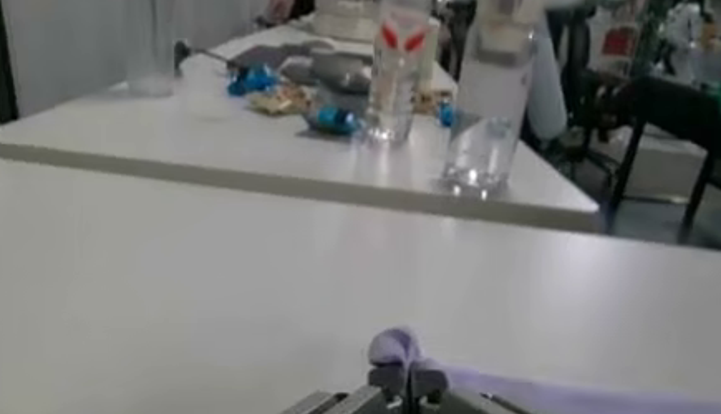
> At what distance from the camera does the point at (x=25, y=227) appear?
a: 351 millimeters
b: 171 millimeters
a
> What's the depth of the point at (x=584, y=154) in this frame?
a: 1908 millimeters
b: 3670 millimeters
b
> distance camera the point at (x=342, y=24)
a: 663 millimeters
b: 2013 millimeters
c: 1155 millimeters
b
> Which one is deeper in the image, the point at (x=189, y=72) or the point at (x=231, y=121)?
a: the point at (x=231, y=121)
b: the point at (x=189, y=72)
b
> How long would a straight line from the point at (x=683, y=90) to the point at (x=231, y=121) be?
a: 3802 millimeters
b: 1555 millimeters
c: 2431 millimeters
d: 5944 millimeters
c
